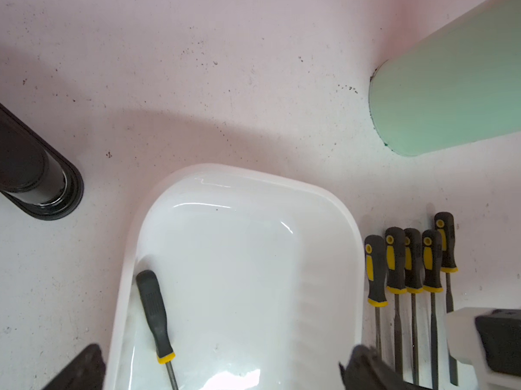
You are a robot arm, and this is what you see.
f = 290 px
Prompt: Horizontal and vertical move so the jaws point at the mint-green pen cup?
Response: Right by 7.8 inches, up by 2.9 inches.

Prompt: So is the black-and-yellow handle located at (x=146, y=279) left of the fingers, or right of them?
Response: Left.

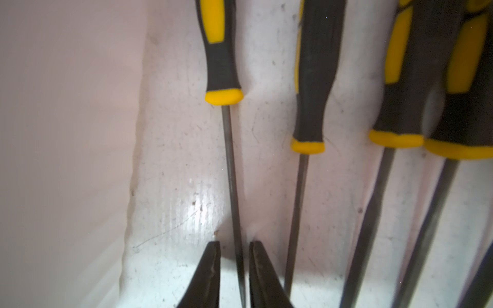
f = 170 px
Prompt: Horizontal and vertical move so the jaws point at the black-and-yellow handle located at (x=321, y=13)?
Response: Right by 1.1 inches, up by 4.0 inches.

